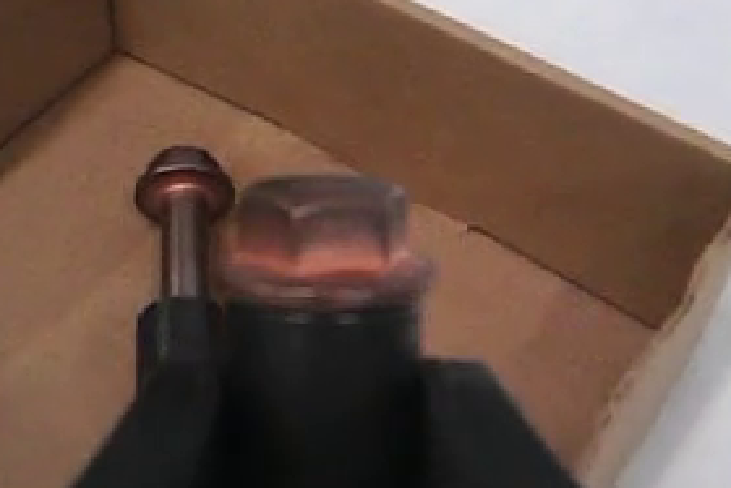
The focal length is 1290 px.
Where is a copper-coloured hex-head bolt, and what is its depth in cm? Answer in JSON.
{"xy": [186, 189], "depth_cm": 25.7}
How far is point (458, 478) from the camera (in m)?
0.094
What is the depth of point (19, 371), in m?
0.239
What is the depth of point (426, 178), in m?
0.264
